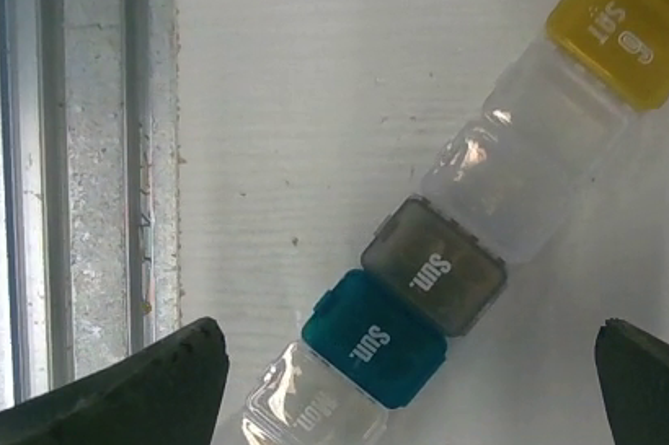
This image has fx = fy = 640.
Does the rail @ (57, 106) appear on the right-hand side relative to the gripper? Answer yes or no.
No
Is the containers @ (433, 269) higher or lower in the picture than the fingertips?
Higher
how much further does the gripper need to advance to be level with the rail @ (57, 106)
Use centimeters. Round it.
9 centimeters
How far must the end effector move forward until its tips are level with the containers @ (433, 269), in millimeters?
34 millimeters
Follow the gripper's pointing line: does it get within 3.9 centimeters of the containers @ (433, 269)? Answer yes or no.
Yes
